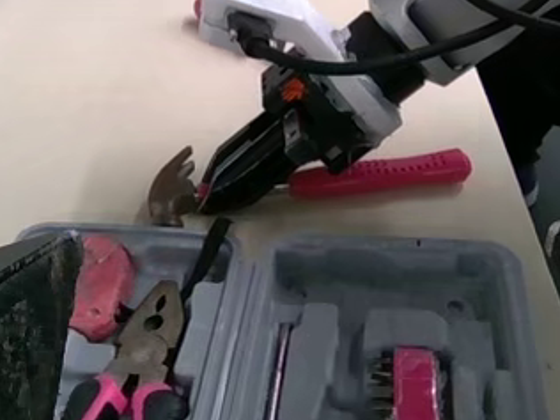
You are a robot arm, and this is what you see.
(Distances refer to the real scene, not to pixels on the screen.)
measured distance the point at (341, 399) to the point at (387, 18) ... 17 centimeters.
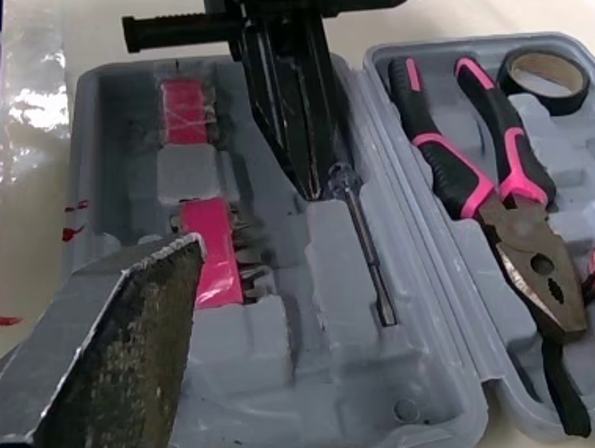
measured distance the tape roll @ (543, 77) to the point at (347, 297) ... 17 centimeters.
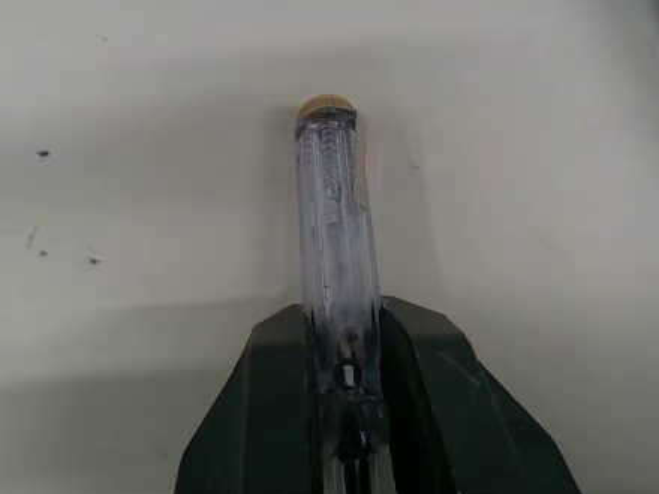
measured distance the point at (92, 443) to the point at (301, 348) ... 4 centimeters.
